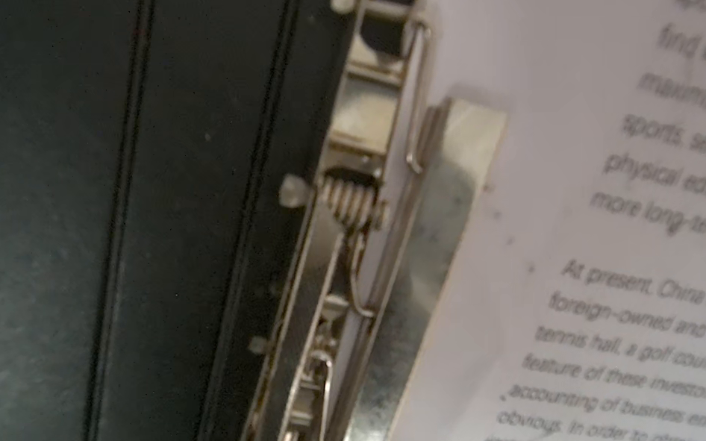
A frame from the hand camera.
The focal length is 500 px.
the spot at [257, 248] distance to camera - 78 millimetres
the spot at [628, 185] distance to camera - 88 millimetres
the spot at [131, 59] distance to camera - 68 millimetres
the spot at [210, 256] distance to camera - 76 millimetres
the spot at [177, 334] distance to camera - 78 millimetres
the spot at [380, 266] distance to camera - 82 millimetres
